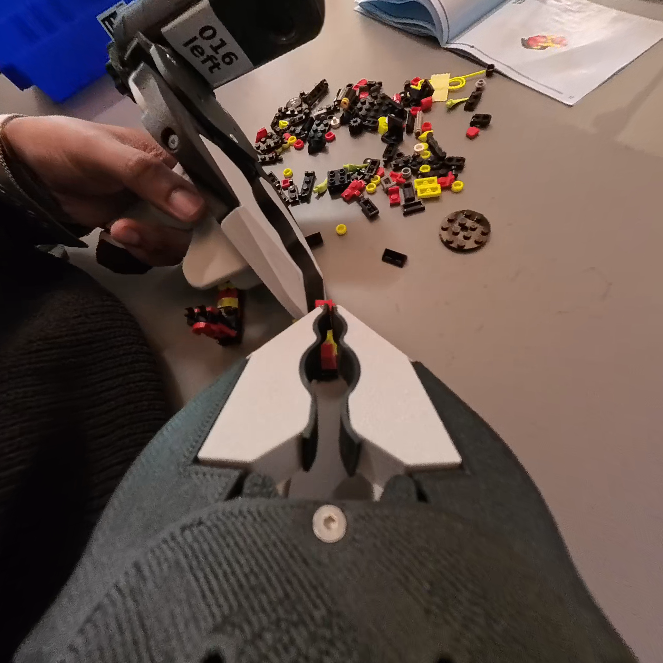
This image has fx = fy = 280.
What's the camera depth reading for pixel (239, 154)? Use a full sentence.

Pixel (239, 154) is at a depth of 0.168 meters.

Tell me how far it is between pixel (276, 145) and pixel (56, 511). Use a full sentence.

Measured in 3D, the distance from pixel (276, 145) to pixel (56, 511) is 0.290 meters.

Where along the depth axis is pixel (232, 255), counting from the camera? Use a full sentence.

Pixel (232, 255) appears at a camera distance of 0.147 meters.

Which is farther away in this picture, pixel (361, 506) or pixel (179, 227)? Use a full sentence.

Of pixel (361, 506) and pixel (179, 227), the more remote from the camera is pixel (179, 227).

If I'm looking through this camera, how far away is pixel (276, 145)? Use a full sentence.

Pixel (276, 145) is at a depth of 0.253 meters.

